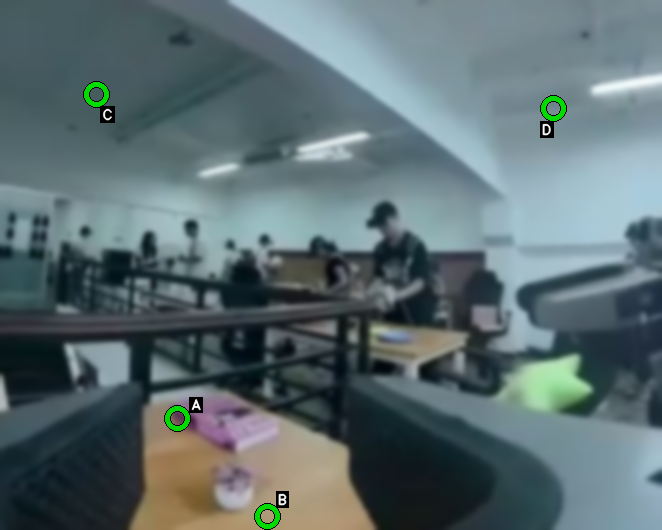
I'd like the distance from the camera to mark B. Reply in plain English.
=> Roughly 0.564 metres.
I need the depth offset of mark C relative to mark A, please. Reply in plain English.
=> Around 3.153 metres deeper.
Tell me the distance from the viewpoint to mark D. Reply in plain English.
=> I'd estimate 4.275 metres.
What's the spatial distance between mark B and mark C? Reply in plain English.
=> ~5.380 metres
